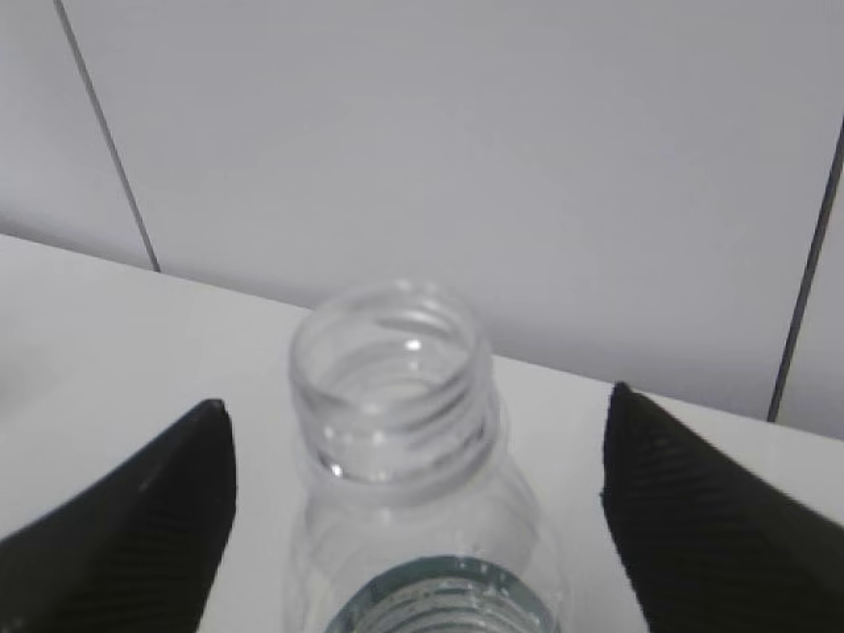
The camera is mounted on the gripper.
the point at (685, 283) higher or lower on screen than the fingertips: higher
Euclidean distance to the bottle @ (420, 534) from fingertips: 6.7 inches
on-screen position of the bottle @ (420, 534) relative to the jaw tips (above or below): below
